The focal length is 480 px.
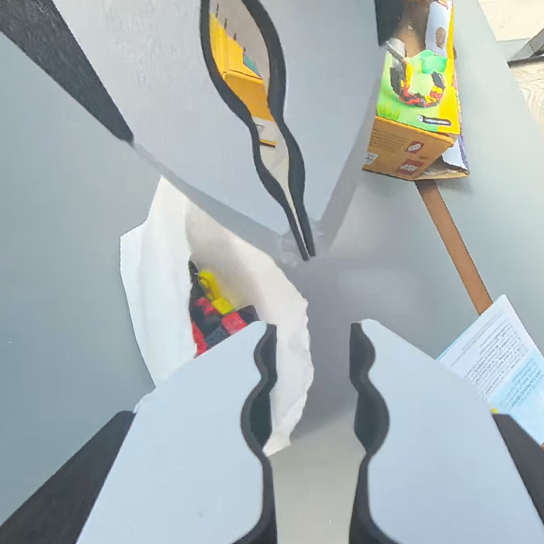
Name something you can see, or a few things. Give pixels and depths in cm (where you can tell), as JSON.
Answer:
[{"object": "instruction booklet", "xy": [510, 372], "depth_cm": 33.3}, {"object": "yellow lego box", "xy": [419, 113], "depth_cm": 32.2}, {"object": "white bag", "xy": [157, 288]}]

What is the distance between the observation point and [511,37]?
1.875 metres

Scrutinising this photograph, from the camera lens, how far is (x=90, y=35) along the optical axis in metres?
0.107

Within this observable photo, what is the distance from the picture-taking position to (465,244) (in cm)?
36.5

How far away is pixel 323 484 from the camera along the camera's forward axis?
0.824 feet

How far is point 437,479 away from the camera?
2.83 inches

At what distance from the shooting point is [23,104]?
0.898 ft

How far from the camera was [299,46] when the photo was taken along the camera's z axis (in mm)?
112

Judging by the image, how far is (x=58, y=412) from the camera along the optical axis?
221 mm
